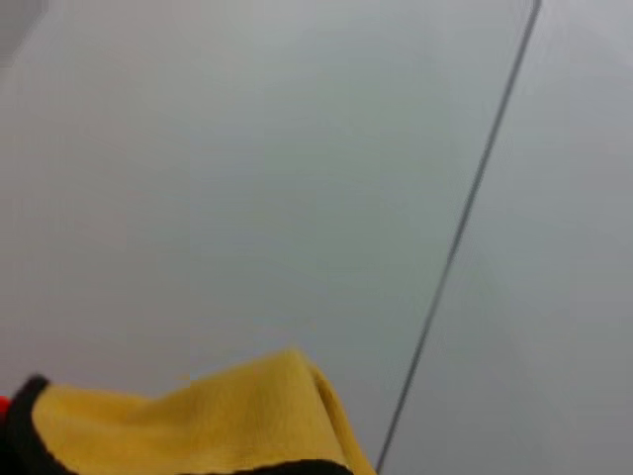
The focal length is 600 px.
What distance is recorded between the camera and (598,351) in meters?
0.535

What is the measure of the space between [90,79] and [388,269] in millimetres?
295

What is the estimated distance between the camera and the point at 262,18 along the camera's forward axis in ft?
1.765

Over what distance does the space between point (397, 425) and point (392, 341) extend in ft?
0.225

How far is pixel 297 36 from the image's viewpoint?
0.545 m

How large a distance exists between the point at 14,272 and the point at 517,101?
0.464 metres

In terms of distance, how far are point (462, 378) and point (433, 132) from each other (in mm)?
223

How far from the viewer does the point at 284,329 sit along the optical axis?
19.75 inches

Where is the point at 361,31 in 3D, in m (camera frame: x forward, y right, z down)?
(0.560, 0.047, -0.194)

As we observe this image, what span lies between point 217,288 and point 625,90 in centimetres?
45.3

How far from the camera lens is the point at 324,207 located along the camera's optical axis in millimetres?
529

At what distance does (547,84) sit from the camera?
0.594 metres

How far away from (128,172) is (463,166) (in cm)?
29.6

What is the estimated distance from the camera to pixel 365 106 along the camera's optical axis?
1.813 feet

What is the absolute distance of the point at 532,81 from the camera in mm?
591

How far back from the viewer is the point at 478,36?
1.942 feet

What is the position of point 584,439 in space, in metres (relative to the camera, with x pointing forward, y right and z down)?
(0.523, 0.235, 0.172)

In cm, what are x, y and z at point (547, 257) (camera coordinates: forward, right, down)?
(54.4, 21.3, 1.6)
